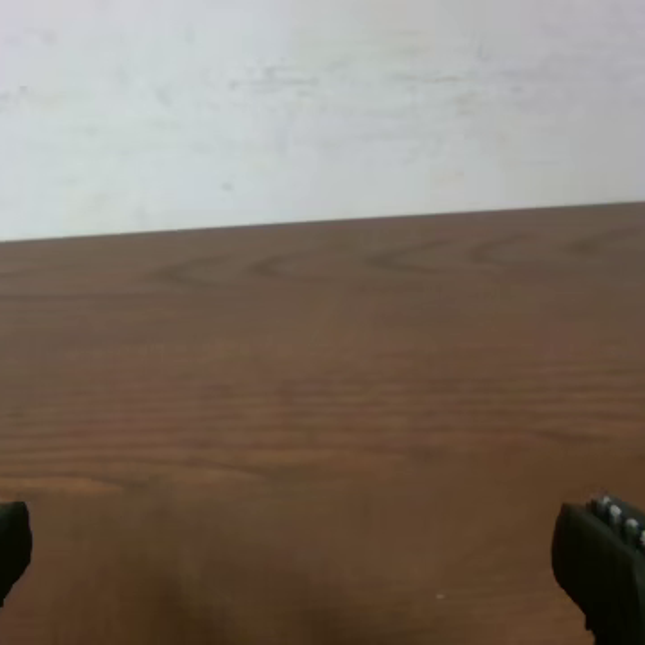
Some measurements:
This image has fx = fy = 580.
The wooden side board at (294, 412) lies roughly 27.1 centimeters from the fingertips.
